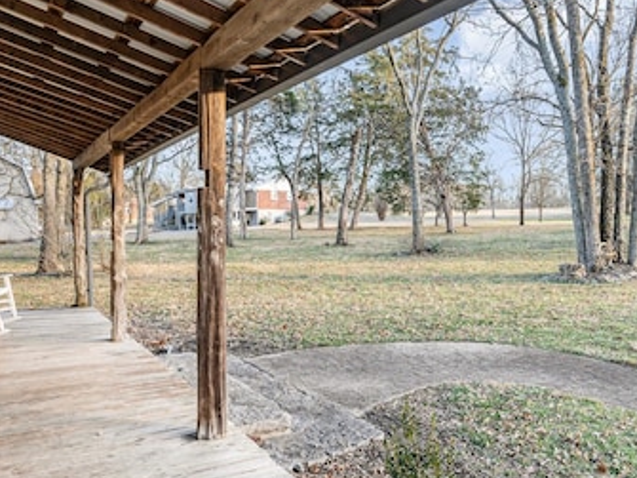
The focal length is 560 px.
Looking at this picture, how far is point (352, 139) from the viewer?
2679 centimetres

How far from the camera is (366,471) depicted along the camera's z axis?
3.43 metres

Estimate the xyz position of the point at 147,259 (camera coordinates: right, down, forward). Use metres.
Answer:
(-5.54, 0.74, 19.76)

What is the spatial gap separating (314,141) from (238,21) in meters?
25.4

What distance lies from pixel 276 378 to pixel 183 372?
794mm

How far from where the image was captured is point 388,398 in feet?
15.1

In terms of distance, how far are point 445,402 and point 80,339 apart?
4.06 metres

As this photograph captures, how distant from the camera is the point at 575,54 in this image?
10626 mm

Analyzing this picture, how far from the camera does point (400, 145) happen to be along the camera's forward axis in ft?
89.1

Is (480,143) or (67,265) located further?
(480,143)

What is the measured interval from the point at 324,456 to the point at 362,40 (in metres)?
2.48

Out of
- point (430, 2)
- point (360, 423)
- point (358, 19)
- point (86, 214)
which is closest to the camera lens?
point (430, 2)

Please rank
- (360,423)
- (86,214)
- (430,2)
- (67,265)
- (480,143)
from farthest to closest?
(480,143), (67,265), (86,214), (360,423), (430,2)

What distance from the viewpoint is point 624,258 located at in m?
11.4

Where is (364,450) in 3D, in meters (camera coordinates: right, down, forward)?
(0.32, 1.42, 3.68)

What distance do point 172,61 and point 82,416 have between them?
243 centimetres

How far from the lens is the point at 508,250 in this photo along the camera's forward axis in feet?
58.1

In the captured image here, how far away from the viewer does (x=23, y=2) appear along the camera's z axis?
12.4ft

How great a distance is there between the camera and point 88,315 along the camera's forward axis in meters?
8.10

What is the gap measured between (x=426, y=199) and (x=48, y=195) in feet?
68.7

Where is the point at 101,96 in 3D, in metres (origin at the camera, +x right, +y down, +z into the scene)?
(-1.89, -1.27, 5.43)

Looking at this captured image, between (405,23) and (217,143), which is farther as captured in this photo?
(217,143)
